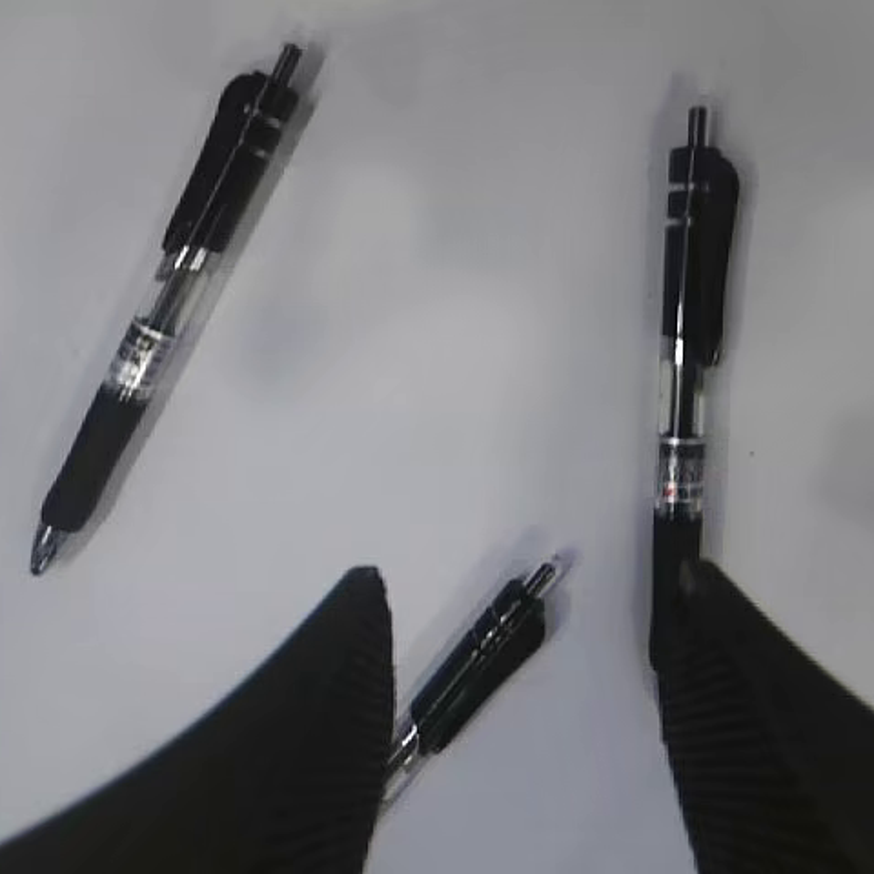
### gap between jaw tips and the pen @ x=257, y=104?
14.2 centimeters, roughly.

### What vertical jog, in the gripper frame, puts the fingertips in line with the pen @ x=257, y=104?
You'd move 5.0 centimeters up.

